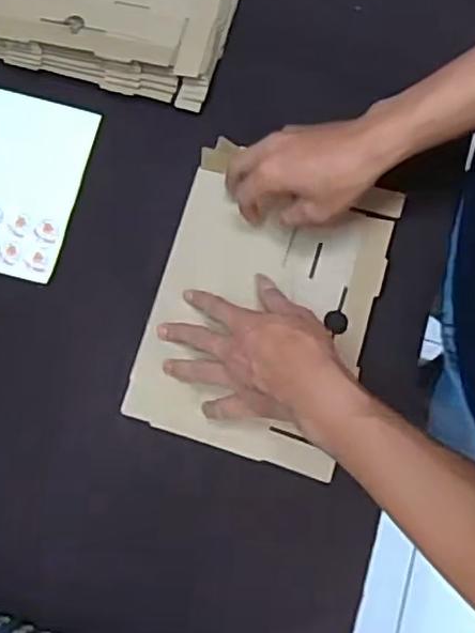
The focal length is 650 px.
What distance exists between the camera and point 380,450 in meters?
0.43

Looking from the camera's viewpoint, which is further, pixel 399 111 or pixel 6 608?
pixel 6 608

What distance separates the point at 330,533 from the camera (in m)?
0.59

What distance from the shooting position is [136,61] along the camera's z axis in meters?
0.56

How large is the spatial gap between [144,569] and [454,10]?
0.57m

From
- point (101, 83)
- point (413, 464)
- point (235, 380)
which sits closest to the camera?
point (413, 464)

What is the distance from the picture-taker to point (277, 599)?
0.59 m

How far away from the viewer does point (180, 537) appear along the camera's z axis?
0.60 metres

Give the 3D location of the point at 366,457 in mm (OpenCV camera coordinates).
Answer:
(81, 83, 432)

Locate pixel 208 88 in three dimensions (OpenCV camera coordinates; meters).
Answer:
(-0.028, -0.213, 0.573)

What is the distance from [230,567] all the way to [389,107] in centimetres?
39.9

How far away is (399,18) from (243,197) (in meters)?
0.25

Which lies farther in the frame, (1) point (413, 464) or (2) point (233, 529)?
(2) point (233, 529)

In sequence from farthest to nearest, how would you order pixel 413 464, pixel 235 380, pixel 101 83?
pixel 101 83, pixel 235 380, pixel 413 464

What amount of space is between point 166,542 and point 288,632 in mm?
120

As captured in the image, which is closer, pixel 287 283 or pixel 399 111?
pixel 399 111

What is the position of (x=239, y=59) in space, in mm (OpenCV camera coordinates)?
(1, -245, 580)

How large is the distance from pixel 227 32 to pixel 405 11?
17.6 cm

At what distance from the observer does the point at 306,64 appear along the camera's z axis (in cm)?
58.0

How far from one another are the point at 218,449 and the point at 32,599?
7.31 inches

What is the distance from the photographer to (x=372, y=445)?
0.43m

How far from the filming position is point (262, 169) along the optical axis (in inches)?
19.29

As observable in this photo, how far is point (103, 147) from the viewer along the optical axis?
594 mm
